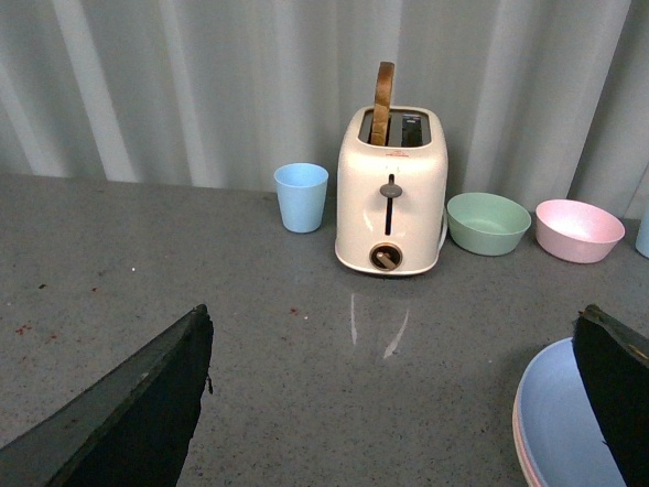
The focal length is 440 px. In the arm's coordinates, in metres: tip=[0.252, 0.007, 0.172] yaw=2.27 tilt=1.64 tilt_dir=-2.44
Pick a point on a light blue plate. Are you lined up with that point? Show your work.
Light blue plate: pixel (544, 423)
Going straight down, the gripper lands: below the image
Offset right in the image ≈ 0.167 m
Offset up in the image ≈ 0.186 m
Image right, in the arm's axes = (cos(yaw), sin(yaw)) = (cos(2.27), sin(2.27)) = (-0.644, 0.765)
Image up, in the arm's axes = (-sin(yaw), cos(yaw)) = (-0.765, -0.644)
Move = offset right × image right + offset up × image up = 0.167 × (-0.644, 0.765) + 0.186 × (-0.765, -0.644) = (-0.250, 0.008) m
Target = tip + move = (0.252, 0.007) + (-0.250, 0.008) = (0.002, 0.015) m
Distance to move = √((-0.250)² + 0.008²) = 0.250 m
Lined up (within 0.02 m)? 0.250 ≥ 0.02, so no
